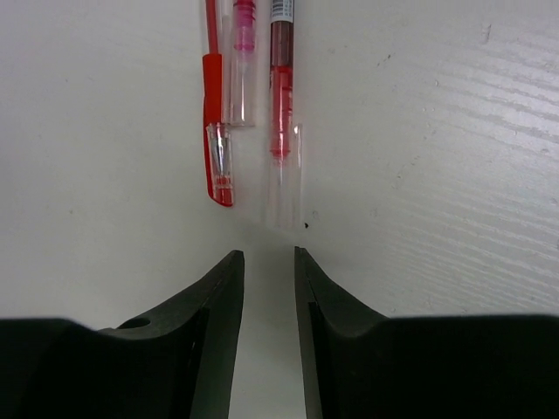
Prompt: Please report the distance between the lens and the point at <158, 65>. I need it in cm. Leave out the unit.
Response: 16.5

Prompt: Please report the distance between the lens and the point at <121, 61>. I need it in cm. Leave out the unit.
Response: 17.1

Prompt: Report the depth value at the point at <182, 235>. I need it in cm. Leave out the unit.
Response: 16.9

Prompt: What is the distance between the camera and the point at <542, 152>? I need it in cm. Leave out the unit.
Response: 12.0

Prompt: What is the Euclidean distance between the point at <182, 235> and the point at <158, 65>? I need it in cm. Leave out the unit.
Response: 8.3

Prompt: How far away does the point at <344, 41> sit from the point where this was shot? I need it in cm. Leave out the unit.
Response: 13.7

